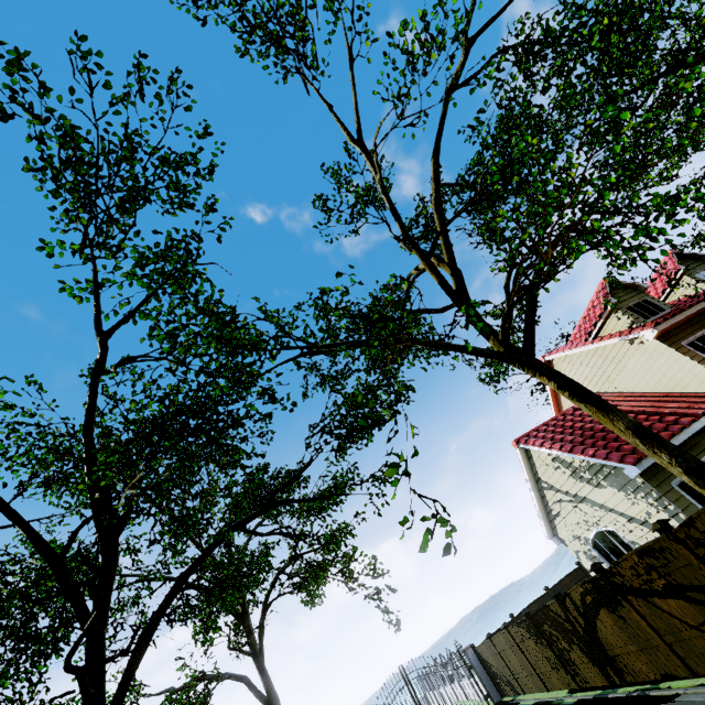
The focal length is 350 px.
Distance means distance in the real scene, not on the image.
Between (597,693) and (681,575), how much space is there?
6.43 metres

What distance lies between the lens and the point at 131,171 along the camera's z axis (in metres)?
4.82

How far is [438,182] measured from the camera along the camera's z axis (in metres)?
12.4

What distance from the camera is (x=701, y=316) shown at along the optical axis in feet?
47.0

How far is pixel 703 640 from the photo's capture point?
6.93 metres

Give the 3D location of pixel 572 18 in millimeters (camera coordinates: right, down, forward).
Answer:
(6220, -9462, 9977)

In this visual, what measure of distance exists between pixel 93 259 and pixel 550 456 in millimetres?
15289

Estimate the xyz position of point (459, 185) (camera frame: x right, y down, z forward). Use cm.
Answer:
(425, -661, 1396)

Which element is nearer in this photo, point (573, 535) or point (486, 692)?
point (573, 535)

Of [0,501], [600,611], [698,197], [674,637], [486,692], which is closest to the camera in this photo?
[0,501]

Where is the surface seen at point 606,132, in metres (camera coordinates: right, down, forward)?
(4.01, -3.47, 5.57)

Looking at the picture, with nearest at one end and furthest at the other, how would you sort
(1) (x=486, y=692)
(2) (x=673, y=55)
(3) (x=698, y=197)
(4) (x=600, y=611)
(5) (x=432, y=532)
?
(5) (x=432, y=532) < (3) (x=698, y=197) < (4) (x=600, y=611) < (2) (x=673, y=55) < (1) (x=486, y=692)

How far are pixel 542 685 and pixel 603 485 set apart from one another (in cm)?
853

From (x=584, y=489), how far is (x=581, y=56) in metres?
14.1

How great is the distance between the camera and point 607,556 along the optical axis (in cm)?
1294

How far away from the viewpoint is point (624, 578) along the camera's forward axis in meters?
8.17

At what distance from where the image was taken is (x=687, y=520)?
6.36 meters

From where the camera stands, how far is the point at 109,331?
18.2 ft

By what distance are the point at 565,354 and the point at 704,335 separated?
479 centimetres

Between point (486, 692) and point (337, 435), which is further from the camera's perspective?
point (486, 692)

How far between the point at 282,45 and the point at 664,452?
1434 centimetres

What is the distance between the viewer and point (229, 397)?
7.88 metres

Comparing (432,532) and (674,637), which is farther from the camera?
(674,637)
